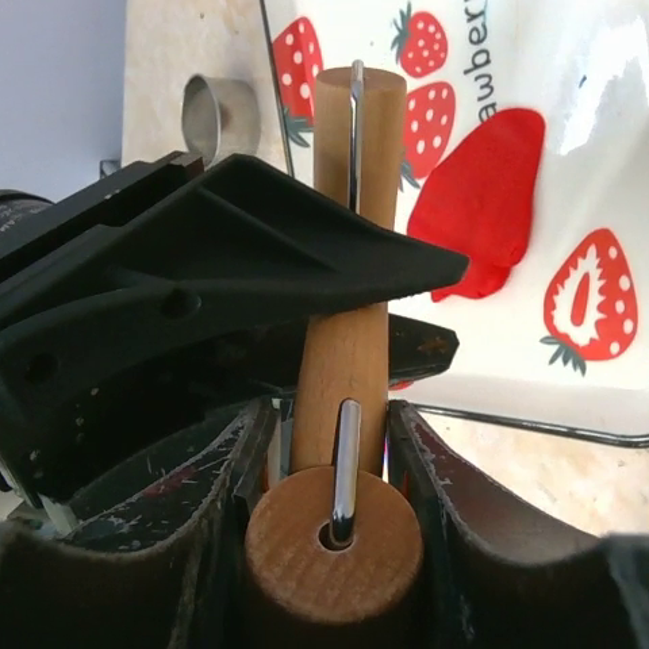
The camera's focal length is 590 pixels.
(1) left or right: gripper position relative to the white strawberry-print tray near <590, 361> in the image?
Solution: left
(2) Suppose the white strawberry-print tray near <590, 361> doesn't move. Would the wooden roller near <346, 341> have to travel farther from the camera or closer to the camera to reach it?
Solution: farther
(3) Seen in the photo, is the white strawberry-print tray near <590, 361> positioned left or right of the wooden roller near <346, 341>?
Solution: right
